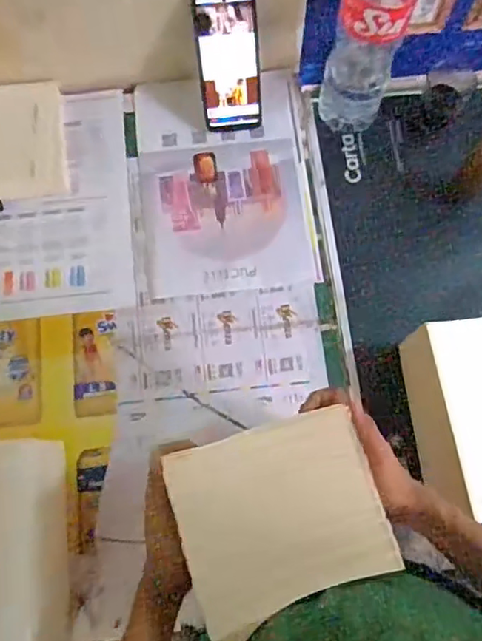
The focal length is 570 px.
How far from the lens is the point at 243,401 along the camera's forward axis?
717 millimetres

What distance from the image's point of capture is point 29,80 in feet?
2.739

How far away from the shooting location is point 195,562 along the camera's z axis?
0.452 m

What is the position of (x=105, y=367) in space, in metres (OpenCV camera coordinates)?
(-0.169, 0.059, 0.736)

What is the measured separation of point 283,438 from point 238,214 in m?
0.402

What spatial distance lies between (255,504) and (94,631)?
1.031 feet

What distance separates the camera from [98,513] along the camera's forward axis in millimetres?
683

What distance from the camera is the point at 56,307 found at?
2.516ft

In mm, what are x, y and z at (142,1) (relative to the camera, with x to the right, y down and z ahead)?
(-123, -404, 737)

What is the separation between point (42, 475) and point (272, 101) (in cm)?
58.3

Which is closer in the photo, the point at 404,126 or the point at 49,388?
the point at 49,388

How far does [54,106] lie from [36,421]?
0.446m

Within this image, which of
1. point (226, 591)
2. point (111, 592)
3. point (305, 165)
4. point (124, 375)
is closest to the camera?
point (226, 591)

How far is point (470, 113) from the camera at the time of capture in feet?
2.785

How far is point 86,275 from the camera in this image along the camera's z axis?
778mm

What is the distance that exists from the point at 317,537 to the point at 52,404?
399 millimetres

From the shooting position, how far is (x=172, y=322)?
29.47 inches

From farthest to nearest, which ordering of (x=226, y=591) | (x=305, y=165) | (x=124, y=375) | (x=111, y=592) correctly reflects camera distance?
(x=305, y=165)
(x=124, y=375)
(x=111, y=592)
(x=226, y=591)

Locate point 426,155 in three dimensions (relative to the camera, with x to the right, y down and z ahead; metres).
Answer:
(0.283, -0.252, 0.863)

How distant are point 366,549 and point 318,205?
0.497 m

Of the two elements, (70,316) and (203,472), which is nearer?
(203,472)

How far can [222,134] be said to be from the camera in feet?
2.724

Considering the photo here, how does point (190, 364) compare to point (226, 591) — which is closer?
point (226, 591)
